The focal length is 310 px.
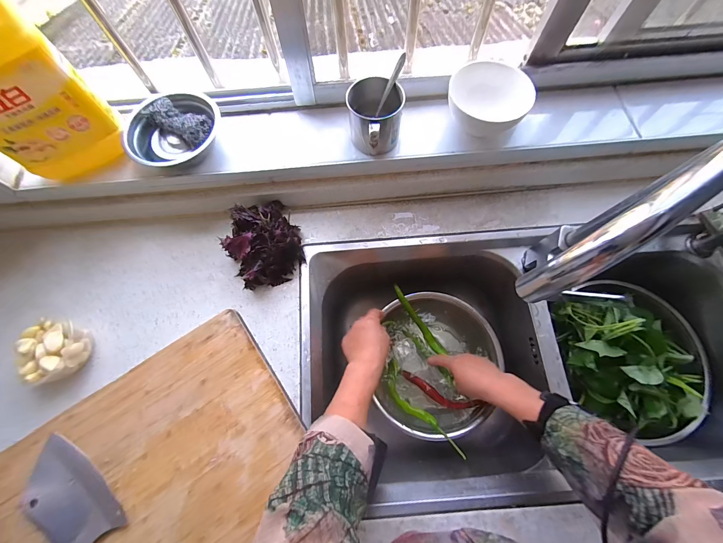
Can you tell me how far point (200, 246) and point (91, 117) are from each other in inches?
8.93

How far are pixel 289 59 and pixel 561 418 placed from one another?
595mm

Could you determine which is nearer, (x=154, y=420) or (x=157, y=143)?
(x=154, y=420)

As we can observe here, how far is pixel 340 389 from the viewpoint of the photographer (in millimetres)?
432

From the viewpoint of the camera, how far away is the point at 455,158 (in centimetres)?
50.4

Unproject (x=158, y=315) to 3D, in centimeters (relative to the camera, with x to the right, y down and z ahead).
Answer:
(-32.8, 7.2, 49.6)

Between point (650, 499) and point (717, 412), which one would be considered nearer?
point (650, 499)

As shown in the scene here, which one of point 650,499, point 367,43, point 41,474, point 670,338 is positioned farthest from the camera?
point 367,43

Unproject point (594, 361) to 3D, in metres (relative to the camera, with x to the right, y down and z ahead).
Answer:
(0.393, 0.152, 0.519)

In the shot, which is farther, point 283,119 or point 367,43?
point 367,43

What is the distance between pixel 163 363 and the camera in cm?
45.1

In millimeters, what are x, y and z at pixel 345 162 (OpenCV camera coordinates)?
(-25, -175, 495)

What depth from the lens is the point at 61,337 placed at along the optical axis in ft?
1.461

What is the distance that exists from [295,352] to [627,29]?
27.88 inches

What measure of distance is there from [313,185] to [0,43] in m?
0.384

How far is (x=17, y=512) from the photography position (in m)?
0.389

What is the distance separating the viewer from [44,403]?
448 mm

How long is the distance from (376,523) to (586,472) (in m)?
0.262

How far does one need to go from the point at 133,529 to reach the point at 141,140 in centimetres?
54.4

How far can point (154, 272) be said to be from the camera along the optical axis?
20.72 inches

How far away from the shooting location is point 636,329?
0.494m

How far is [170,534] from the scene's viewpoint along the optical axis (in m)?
0.387

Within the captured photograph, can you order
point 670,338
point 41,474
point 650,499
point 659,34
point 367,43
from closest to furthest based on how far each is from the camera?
point 650,499 < point 41,474 < point 659,34 < point 670,338 < point 367,43
